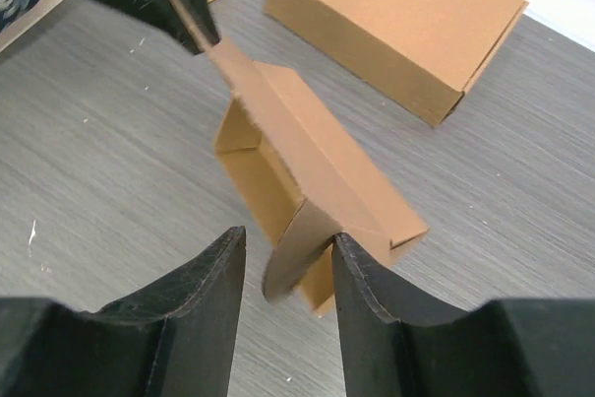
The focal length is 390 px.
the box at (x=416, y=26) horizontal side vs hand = right
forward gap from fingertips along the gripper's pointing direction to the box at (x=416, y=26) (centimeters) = 32.8
